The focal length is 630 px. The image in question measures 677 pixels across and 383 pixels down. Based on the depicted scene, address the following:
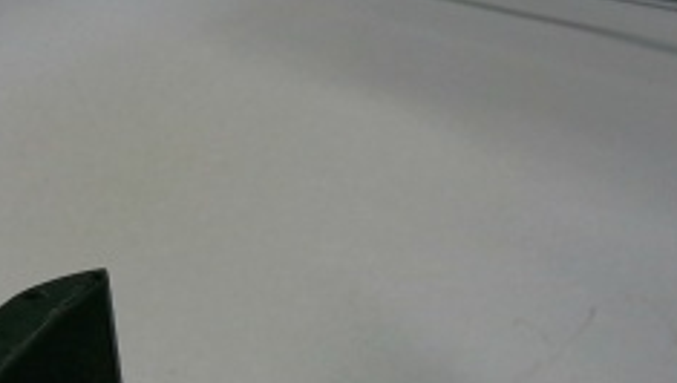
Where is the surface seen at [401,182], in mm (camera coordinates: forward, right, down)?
(191, 20, -2)

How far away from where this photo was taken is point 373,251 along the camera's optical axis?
17.5 cm

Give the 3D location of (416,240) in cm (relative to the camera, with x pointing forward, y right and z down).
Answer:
(17.4, 2.2, 1.4)

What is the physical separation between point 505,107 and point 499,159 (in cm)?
2.4

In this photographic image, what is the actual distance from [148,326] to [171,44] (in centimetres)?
15.8

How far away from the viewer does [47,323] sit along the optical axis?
0.07 meters

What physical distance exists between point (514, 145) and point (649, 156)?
0.124ft

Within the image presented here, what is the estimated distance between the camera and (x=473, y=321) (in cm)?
15.1

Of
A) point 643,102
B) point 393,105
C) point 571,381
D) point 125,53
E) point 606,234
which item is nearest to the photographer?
point 571,381

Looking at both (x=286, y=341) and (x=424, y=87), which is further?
(x=424, y=87)

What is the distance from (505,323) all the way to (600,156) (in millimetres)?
61

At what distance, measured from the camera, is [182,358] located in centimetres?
16.8

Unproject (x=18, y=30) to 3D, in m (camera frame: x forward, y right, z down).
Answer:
(0.357, -0.175, -0.088)

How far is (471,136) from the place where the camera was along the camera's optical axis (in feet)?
0.65

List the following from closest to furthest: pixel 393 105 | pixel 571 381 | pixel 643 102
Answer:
pixel 571 381 < pixel 643 102 < pixel 393 105

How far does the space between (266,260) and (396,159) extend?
5.2 cm

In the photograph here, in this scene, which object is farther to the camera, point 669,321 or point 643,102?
point 643,102

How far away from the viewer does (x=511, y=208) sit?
0.17 m

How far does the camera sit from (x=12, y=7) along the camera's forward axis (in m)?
0.38

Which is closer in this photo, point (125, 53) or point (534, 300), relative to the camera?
point (534, 300)

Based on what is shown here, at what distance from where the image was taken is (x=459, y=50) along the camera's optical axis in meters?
0.23

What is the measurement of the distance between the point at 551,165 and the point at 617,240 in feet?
0.11

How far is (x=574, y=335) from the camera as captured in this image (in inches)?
5.54
